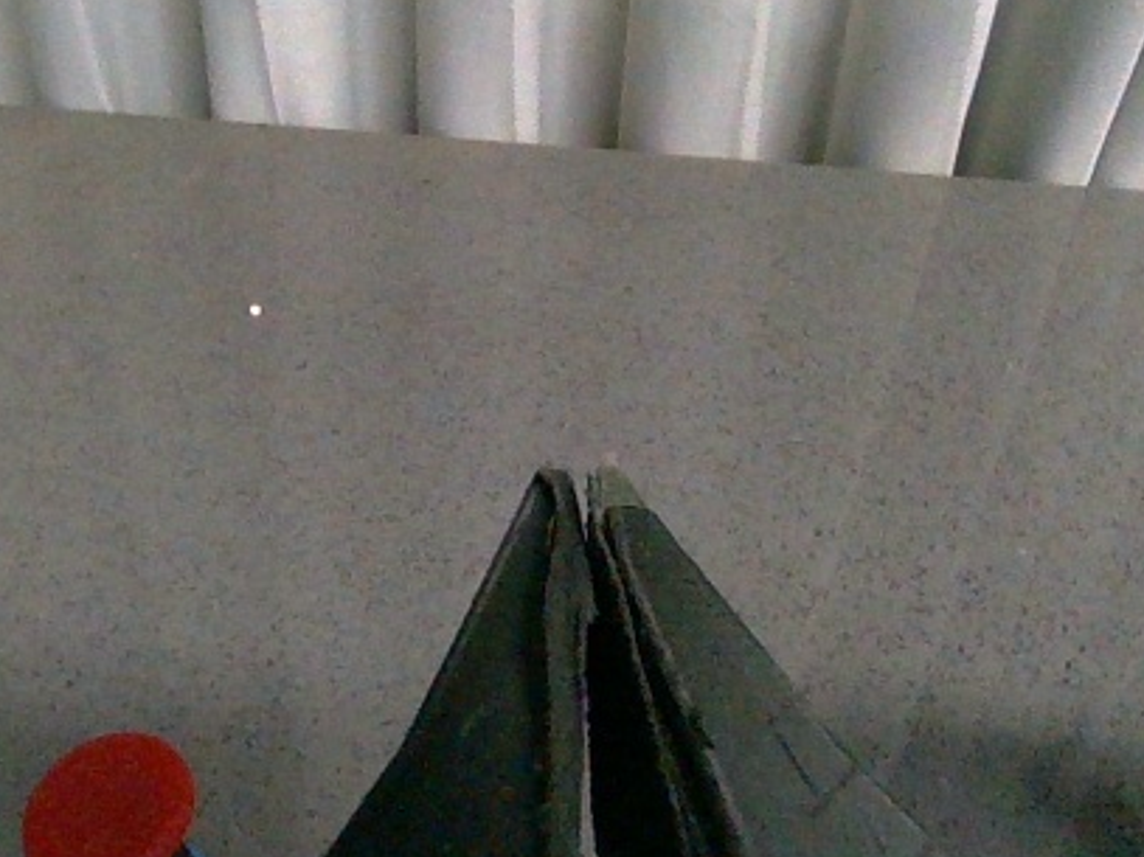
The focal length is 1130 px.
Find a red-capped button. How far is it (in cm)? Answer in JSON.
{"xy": [111, 821], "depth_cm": 22.8}
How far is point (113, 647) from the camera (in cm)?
36.6
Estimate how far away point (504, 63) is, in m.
0.674
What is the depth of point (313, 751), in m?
0.333
